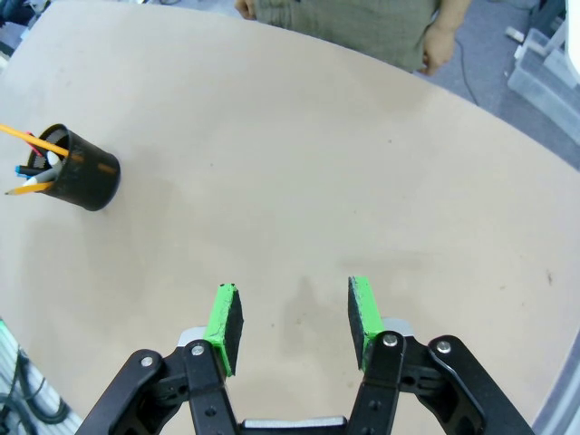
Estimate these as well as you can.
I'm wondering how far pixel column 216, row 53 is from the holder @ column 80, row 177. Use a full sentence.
The distance separating the holder @ column 80, row 177 and pixel column 216, row 53 is roughly 23.4 cm.
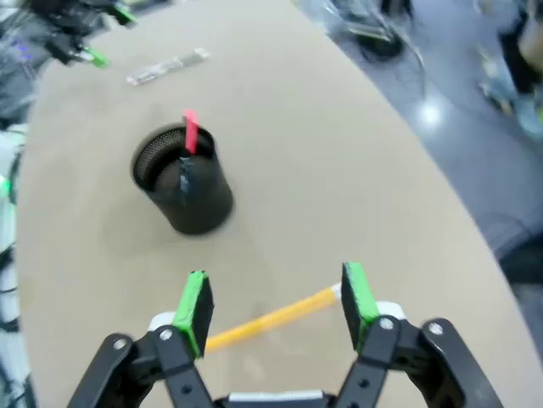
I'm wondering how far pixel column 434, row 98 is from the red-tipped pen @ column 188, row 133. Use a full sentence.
The distance separating the red-tipped pen @ column 188, row 133 and pixel column 434, row 98 is roughly 174.5 cm.
